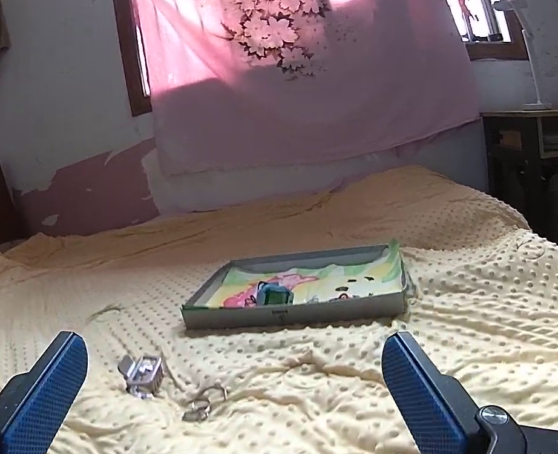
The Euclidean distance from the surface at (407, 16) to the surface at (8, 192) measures 2.095 m.
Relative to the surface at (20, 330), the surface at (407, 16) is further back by 0.652 m.
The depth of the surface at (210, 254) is 1.093 m.
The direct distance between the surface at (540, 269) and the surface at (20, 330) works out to 0.944 m.
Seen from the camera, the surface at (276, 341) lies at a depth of 0.477 m.
